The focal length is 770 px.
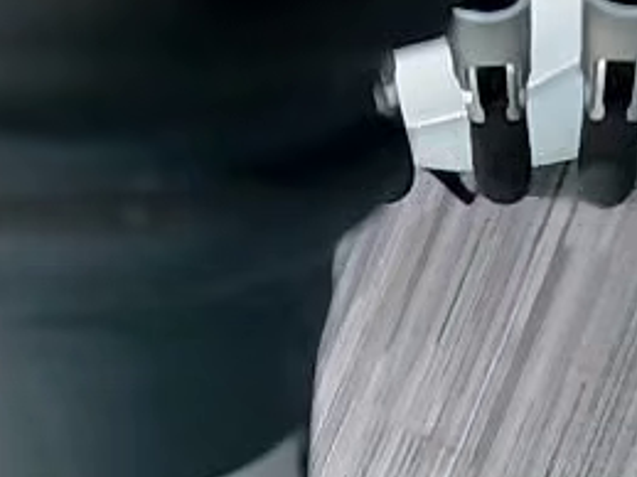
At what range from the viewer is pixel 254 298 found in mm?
61

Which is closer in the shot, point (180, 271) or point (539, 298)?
point (180, 271)

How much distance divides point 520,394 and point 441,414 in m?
0.141

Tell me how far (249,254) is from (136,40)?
0.052 feet

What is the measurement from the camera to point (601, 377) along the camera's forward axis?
32.48 inches

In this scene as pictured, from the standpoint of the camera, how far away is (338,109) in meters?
0.064

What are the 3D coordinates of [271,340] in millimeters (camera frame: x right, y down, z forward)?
(-4, 8, 64)

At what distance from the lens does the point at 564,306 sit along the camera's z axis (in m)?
0.912

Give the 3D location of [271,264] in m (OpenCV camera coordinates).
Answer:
(-0.003, 0.002, 0.062)

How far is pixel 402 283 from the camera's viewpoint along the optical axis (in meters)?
1.213

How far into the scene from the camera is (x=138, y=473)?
0.198ft

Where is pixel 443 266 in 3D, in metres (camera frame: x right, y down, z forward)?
(0.189, 0.041, 1.144)

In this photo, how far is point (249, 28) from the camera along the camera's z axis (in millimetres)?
57

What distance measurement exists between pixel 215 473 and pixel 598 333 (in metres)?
0.858

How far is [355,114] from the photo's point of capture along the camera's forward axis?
66 mm

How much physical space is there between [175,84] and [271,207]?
11 millimetres

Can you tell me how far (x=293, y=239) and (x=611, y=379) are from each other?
32.71 inches

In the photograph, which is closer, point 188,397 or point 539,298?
point 188,397

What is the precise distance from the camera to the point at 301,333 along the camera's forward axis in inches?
2.85

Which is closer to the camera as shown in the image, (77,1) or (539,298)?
(77,1)
